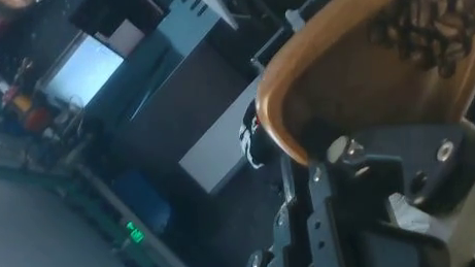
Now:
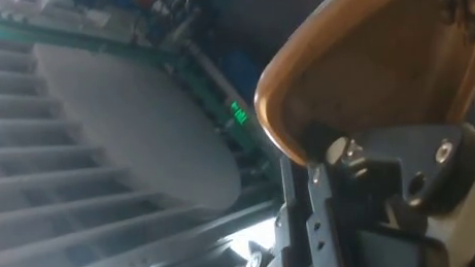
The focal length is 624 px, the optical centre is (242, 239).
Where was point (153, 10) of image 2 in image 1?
[44, 137]
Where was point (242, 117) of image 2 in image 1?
[138, 236]
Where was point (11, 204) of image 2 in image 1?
out of view
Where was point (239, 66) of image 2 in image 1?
[133, 188]
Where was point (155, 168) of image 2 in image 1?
out of view
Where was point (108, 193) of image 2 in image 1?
out of view
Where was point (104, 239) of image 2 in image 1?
out of view
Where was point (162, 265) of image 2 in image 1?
out of view
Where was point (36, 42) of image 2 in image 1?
out of view
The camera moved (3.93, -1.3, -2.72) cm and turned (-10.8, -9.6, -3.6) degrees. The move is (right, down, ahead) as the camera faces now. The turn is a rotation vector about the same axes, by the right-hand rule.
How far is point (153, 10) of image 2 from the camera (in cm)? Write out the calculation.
In image 1: (44, 137)
Lens distortion: small
Corrected for the turn = (44, 137) rotated by (10.8, 9.6, 3.6) degrees = (158, 8)
Disparity in x = 158 - 153 = 5 px, too small to triangulate
Depth: about 443.9 cm
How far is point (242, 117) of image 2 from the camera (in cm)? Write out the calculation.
In image 1: (138, 236)
Lens distortion: small
Corrected for the turn = (138, 236) rotated by (10.8, 9.6, 3.6) degrees = (247, 114)
Disparity in x = 247 - 242 = 5 px, too small to triangulate
Depth: about 456.3 cm
